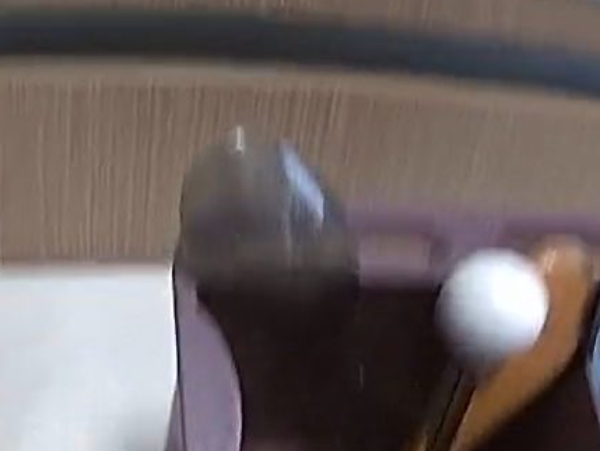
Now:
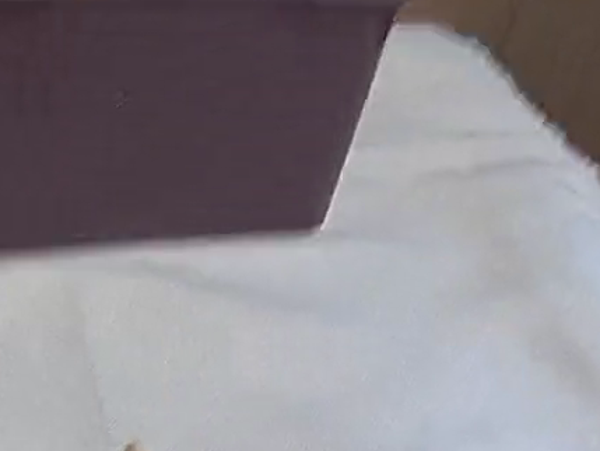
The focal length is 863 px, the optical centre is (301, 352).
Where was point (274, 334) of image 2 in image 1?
out of view
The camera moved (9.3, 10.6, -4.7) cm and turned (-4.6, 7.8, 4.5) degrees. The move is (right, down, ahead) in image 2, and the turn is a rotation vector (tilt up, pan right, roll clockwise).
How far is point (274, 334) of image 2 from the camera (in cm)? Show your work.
Match in image 1: out of view, so can't triangulate
Estimated depth ≈ 29.8 cm
